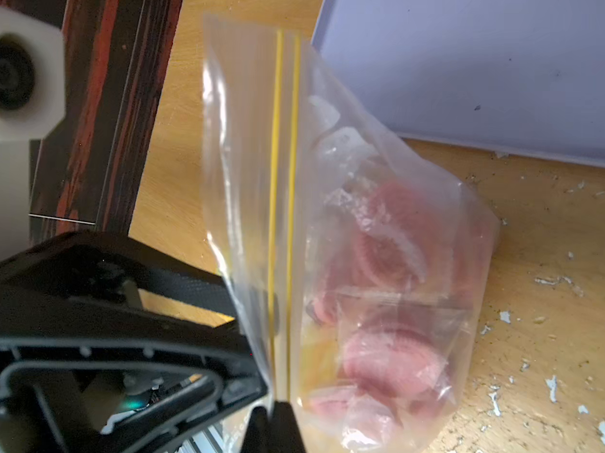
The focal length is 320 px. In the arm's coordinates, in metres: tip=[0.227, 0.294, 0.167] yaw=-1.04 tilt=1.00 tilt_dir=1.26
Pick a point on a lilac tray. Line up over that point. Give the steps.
Lilac tray: at (544, 55)
Where the gripper would land: (449, 366)
Gap right in the picture ≈ 0.069 m
Gap up in the picture ≈ 0.166 m
Picture right, in the arm's axes = (cos(yaw), sin(yaw)) = (cos(-1.04), sin(-1.04)) = (0.506, -0.862)
Picture up, in the arm's axes = (-sin(yaw), cos(yaw)) = (0.862, 0.506)
Move = gap right × picture right + gap up × picture up = 0.069 × (0.506, -0.862) + 0.166 × (0.862, 0.506) = (0.178, 0.025) m
New position = tip + move = (0.227, 0.294) + (0.178, 0.025) = (0.405, 0.319) m
Length of the move = √(0.178² + 0.025²) = 0.180 m
Lined up before moving (within 0.02 m)? 0.180 ≥ 0.02, so no
